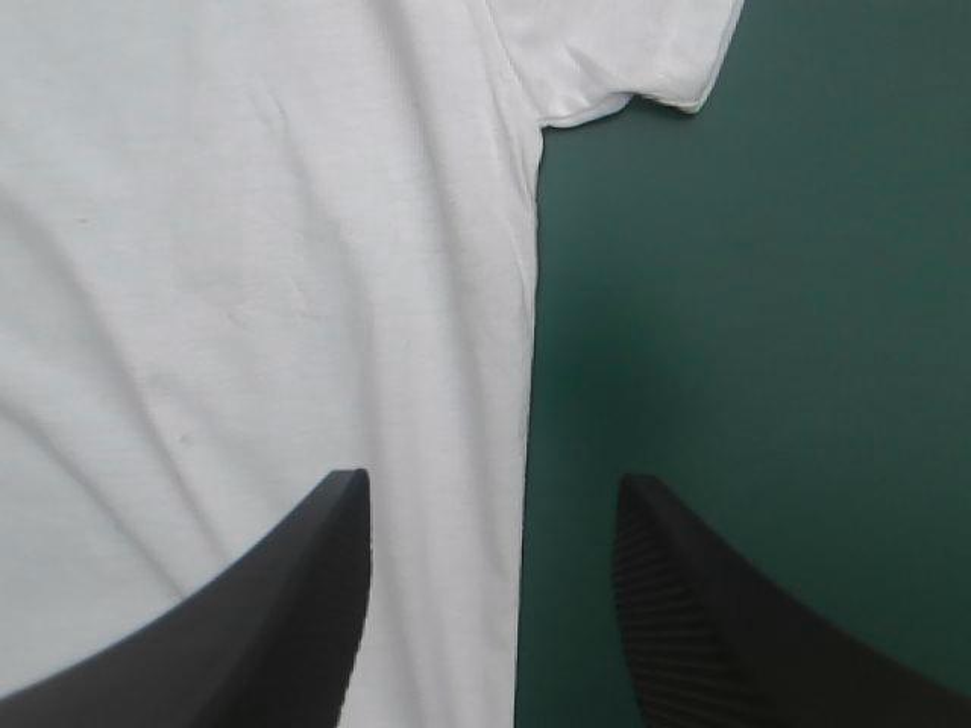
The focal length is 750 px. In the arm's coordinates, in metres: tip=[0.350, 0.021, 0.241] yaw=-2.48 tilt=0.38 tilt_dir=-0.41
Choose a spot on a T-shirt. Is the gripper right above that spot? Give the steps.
T-shirt: at (267, 203)
Going straight down, the gripper lands at: (565, 404)
Error right in the image ≈ -0.112 m
Error up in the image ≈ 0.072 m
Image right, in the arm's axes = (cos(yaw), sin(yaw)) = (cos(-2.48), sin(-2.48)) = (-0.789, -0.614)
Image up, in the arm's axes = (-sin(yaw), cos(yaw)) = (0.614, -0.789)
Move = error right × image right + error up × image up = -0.112 × (-0.789, -0.614) + 0.072 × (0.614, -0.789) = (0.133, 0.012) m
Goal = tip + move = (0.350, 0.021) + (0.133, 0.012) = (0.483, 0.033) m
Length of the move = √(0.133² + 0.012²) = 0.134 m
Lined up (within 0.02 m)? 0.134 ≥ 0.02, so no
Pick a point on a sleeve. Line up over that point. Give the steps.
Sleeve: at (581, 53)
Going straight down, the gripper lands at: (565, 404)
Error right in the image ≈ 0.003 m
Error up in the image ≈ 0.127 m
Image right, in the arm's axes = (cos(yaw), sin(yaw)) = (cos(-2.48), sin(-2.48)) = (-0.789, -0.614)
Image up, in the arm's axes = (-sin(yaw), cos(yaw)) = (0.614, -0.789)
Move = error right × image right + error up × image up = 0.003 × (-0.789, -0.614) + 0.127 × (0.614, -0.789) = (0.076, -0.102) m
Goal = tip + move = (0.350, 0.021) + (0.076, -0.102) = (0.426, -0.081) m
Length of the move = √(0.076² + (-0.102)²) = 0.127 m
Already lined up (within 0.02 m)? 0.127 ≥ 0.02, so no
